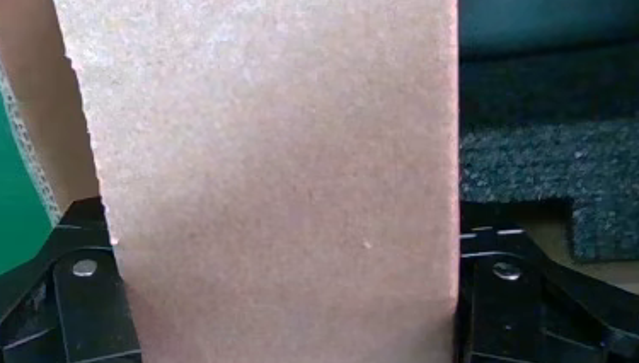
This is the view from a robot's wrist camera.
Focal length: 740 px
Looking through the camera, the small box at <266, 67> is about 0.111 m away.
distance from pixel <609, 72> to the small box at <266, 67> is roughly 0.301 m
Of pixel <138, 135> and pixel <53, 74>, the one farther from the camera is pixel <53, 74>.
Measured from the camera, pixel <21, 242> is 1.502 m away.
distance from pixel <138, 135> to pixel <626, 130> is roughly 0.266 m
